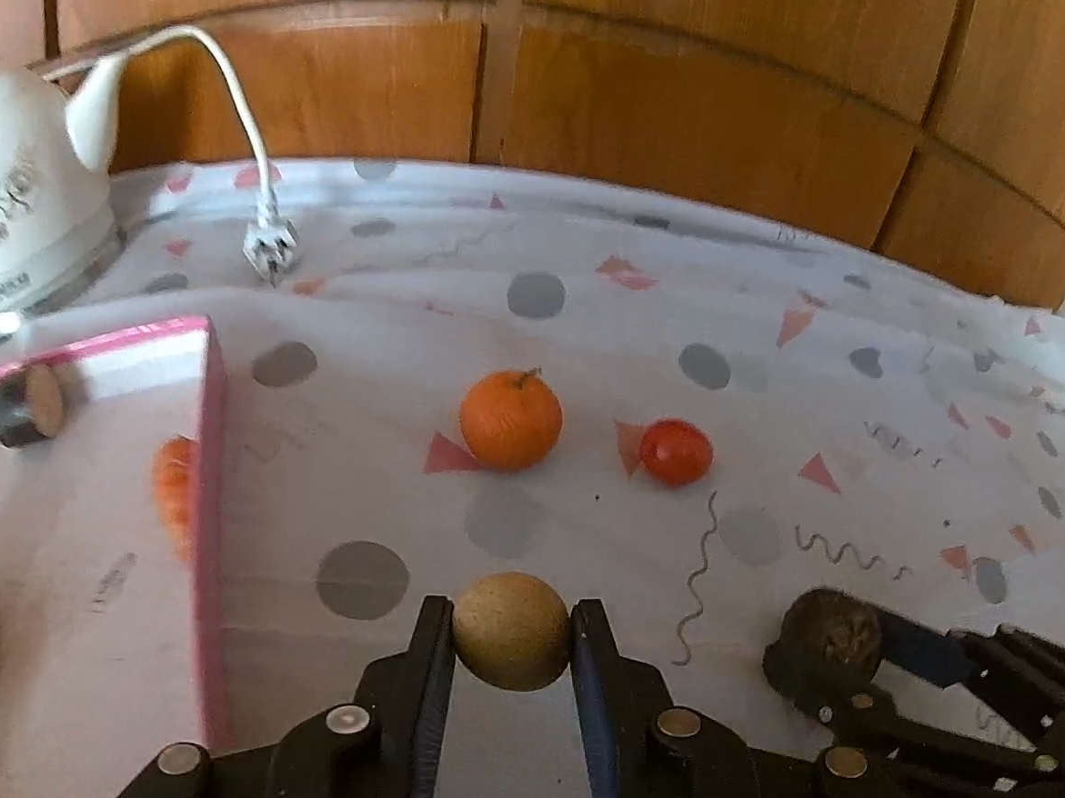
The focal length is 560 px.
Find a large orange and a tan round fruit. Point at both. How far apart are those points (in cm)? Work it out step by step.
Large orange: pixel (511, 417), depth ≈ 19.7 cm
Tan round fruit: pixel (511, 622), depth ≈ 10.6 cm
Offset across the image ≈ 4.7 cm
Depth offset = 19.7 − 10.6 = 9.1 cm
Distance = √(offset across the image² + depth offset²) = √(4.7² + 9.1²) = 10.2 cm
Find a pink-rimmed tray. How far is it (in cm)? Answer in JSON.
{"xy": [102, 659], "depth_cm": 13.5}
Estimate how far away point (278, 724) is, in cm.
13.6
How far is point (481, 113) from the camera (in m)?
0.350
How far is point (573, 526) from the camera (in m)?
0.202
